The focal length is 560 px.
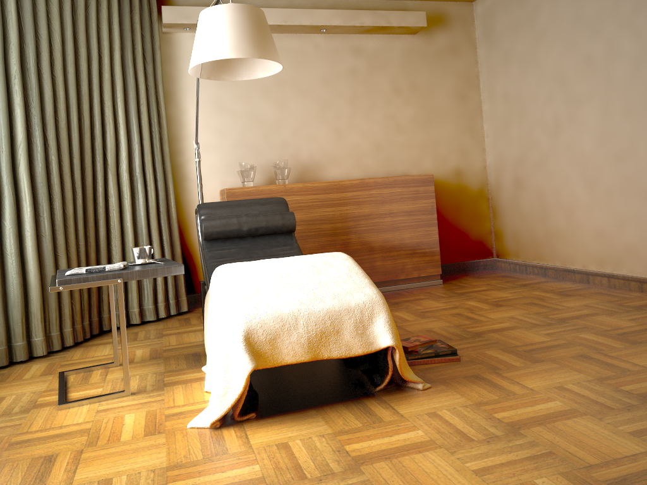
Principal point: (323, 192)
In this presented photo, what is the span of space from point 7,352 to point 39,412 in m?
0.91

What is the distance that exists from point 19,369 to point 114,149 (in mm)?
1475

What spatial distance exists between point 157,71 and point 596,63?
3.12 m

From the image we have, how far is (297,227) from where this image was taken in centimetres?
418

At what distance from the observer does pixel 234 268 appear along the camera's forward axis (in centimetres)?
233

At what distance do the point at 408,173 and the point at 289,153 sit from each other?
1.09 meters

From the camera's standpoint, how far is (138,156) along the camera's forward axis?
3.89 m

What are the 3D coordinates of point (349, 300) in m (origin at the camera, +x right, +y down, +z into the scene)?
(0.10, 0.41, 2.12)

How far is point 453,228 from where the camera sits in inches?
198

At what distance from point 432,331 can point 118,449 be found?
1.73 m

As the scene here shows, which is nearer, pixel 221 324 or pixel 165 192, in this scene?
pixel 221 324

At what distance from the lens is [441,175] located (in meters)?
5.02

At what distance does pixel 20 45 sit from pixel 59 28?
28 centimetres

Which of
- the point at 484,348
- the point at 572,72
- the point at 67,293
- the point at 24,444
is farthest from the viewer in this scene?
the point at 572,72

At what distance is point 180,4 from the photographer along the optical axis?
443 cm

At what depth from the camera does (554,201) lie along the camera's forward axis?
4.32 metres

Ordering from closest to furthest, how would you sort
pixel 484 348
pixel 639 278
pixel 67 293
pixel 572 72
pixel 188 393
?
pixel 188 393 < pixel 484 348 < pixel 67 293 < pixel 639 278 < pixel 572 72

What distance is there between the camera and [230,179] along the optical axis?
4492mm

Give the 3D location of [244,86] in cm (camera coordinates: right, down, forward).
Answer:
(-64, -87, 455)

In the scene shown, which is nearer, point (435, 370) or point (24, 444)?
point (24, 444)

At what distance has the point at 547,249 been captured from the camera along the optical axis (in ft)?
14.6

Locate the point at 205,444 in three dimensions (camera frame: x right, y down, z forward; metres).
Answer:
(-0.38, 0.81, 1.79)

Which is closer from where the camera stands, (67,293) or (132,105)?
(67,293)
